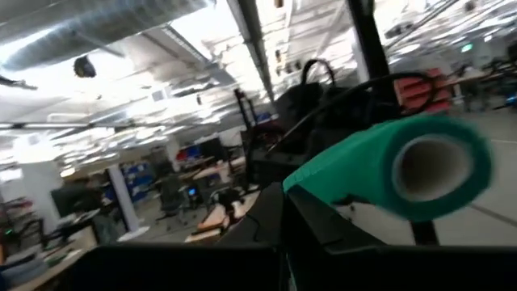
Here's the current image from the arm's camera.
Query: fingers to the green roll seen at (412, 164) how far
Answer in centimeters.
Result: 5 centimeters
